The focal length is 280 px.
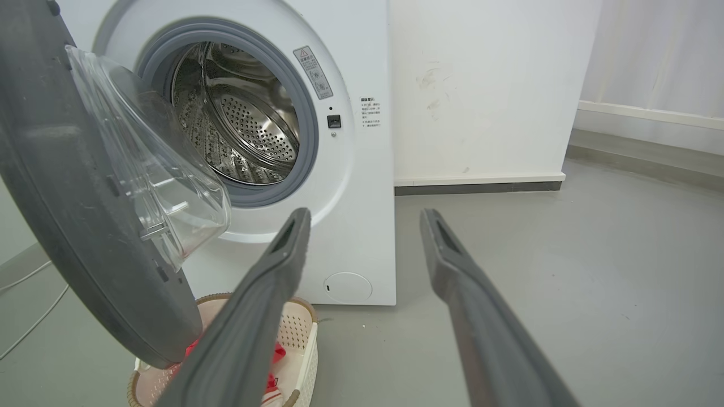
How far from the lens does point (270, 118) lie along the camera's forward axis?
88.2 centimetres

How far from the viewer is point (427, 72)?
956mm

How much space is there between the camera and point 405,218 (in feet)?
3.49

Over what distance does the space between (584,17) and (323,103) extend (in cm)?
93.9

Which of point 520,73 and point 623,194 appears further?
point 623,194

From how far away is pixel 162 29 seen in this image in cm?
43.9

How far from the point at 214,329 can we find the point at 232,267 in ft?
2.21

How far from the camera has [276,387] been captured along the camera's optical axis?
537 millimetres

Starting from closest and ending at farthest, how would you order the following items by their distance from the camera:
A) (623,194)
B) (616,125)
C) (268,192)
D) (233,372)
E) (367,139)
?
(233,372)
(367,139)
(268,192)
(623,194)
(616,125)

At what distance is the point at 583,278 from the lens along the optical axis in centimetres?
74.5

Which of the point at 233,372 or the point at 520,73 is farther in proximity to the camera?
the point at 520,73

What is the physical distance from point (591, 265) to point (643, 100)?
1108 millimetres

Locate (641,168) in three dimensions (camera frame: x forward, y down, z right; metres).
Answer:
(1.210, -0.151, 1.277)

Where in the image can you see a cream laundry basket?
[302,339]

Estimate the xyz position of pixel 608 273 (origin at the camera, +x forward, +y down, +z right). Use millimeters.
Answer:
(750, 200, 692)

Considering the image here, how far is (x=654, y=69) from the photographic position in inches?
47.99

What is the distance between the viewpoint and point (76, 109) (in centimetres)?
18.5

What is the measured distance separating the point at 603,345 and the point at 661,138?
4.518 ft

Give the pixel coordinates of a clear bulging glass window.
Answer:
(147,170)

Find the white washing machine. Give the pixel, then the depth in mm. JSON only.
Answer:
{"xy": [362, 170], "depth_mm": 506}
